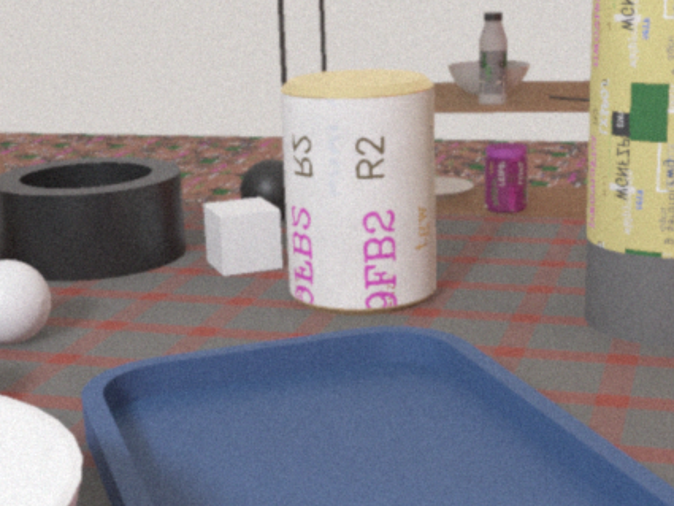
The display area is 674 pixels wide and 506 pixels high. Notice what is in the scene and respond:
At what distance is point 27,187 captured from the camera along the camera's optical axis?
0.690 metres

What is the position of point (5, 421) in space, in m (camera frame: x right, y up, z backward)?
(-0.099, -0.050, -0.369)

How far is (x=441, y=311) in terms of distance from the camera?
1.988ft

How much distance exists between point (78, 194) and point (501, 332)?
0.244 meters

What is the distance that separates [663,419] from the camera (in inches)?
18.50

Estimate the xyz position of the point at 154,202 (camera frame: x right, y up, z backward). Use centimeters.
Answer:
(-10.1, 2.8, -69.1)

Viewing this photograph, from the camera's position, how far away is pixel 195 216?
819 mm

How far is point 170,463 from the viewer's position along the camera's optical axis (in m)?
0.438

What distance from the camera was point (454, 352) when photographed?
0.507 metres

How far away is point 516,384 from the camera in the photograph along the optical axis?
46.4 cm

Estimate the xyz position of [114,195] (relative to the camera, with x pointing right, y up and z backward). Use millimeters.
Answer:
(-120, 31, -674)

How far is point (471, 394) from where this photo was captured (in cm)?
49.3

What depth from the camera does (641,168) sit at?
53.3 centimetres
